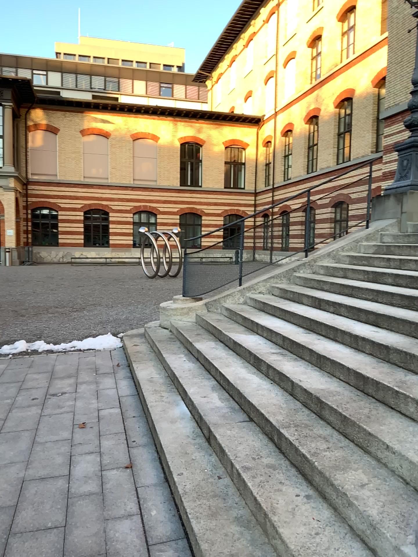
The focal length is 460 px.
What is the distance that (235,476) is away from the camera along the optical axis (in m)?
2.72

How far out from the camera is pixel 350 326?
4012mm

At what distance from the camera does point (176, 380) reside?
4.62m

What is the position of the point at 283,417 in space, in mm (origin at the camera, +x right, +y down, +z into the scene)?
(490, 952, 3027)

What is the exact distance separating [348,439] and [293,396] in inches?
31.2

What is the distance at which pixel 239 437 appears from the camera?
10.1ft

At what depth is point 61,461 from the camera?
11.1 ft

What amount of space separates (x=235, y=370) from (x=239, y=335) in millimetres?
828

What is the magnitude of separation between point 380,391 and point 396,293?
1677 mm

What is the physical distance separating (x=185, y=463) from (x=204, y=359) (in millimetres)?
1925

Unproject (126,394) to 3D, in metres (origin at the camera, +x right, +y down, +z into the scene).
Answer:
(-0.83, 1.24, 4.71)

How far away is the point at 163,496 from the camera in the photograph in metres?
2.89

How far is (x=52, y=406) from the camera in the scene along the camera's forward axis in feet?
14.6

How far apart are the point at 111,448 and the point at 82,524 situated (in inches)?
36.7

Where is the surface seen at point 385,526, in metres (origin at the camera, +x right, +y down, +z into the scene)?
(0.73, 1.05, 1.91)

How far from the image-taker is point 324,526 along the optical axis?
2135mm

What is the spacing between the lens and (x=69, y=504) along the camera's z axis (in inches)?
111
